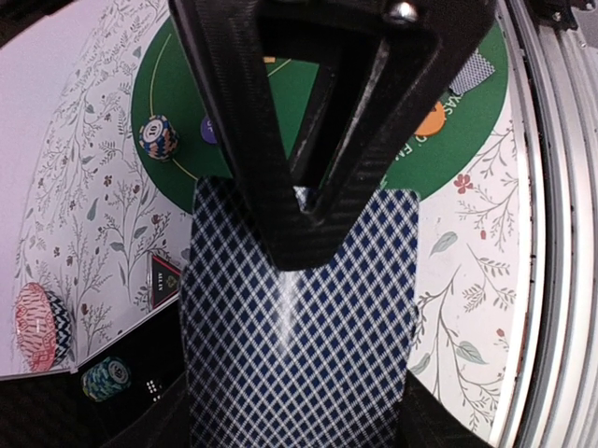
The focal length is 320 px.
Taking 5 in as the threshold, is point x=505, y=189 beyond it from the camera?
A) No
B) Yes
B
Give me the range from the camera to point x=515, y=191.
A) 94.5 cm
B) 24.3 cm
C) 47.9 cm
B
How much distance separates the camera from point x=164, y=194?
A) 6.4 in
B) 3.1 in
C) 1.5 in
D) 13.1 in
D
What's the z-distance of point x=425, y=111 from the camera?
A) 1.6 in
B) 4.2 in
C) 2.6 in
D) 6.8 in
C
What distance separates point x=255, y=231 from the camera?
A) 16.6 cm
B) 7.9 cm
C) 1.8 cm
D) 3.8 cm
B
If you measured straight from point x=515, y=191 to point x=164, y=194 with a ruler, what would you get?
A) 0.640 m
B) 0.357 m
B
